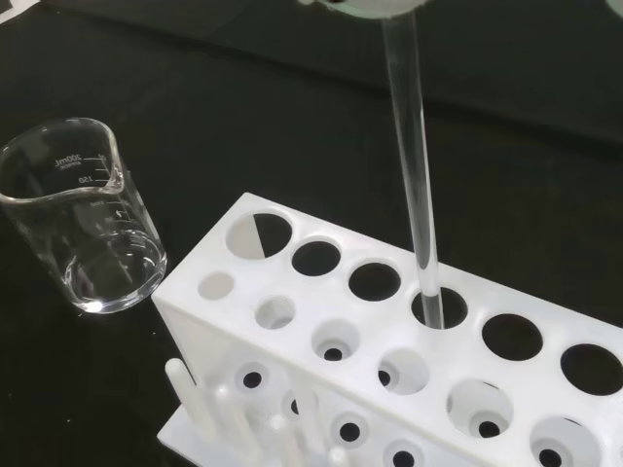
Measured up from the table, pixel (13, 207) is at 9 centimeters.
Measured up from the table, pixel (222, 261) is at 9 centimeters.
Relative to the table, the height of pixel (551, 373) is 9 centimeters.
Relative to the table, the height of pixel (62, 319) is 0 centimeters.
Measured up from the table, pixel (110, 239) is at 3 centimeters.
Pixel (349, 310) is 9 centimeters above the table.
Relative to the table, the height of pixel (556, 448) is 0 centimeters.
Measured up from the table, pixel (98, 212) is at 7 centimeters.
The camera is 29 centimeters above the table.
